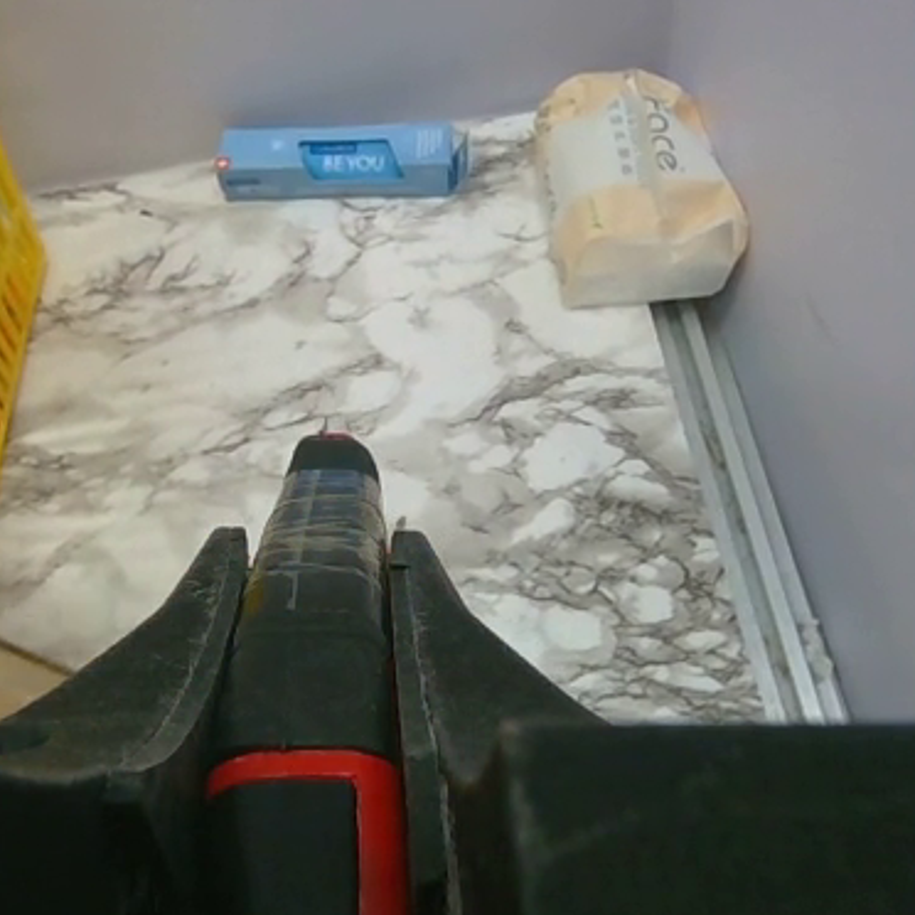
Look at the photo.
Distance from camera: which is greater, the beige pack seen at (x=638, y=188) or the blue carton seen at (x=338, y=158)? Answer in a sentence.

As for the beige pack seen at (x=638, y=188) and the blue carton seen at (x=338, y=158), the farther away is the blue carton.

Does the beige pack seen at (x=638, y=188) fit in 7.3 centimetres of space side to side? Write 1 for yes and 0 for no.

0

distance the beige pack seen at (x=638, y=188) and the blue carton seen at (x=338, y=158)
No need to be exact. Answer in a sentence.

Taking depth into account, the beige pack seen at (x=638, y=188) and the blue carton seen at (x=338, y=158) are 21 centimetres apart.

